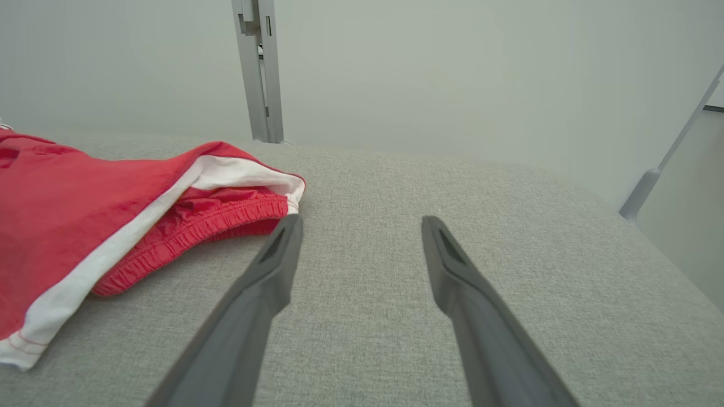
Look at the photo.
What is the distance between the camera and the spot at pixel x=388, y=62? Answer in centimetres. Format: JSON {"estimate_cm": 62}
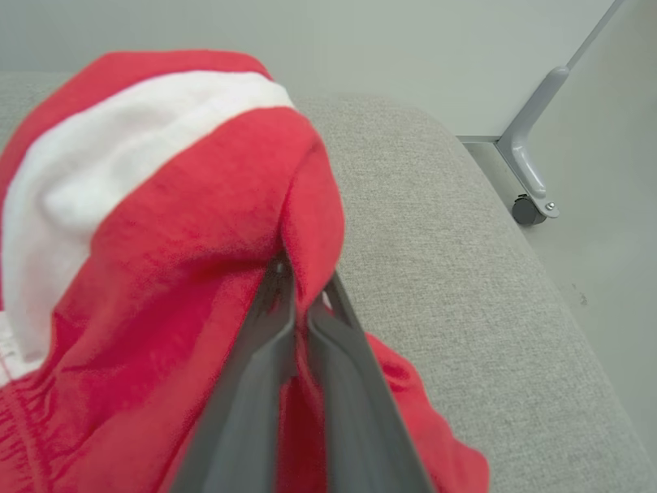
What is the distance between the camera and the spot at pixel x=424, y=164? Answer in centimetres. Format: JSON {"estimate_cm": 29}
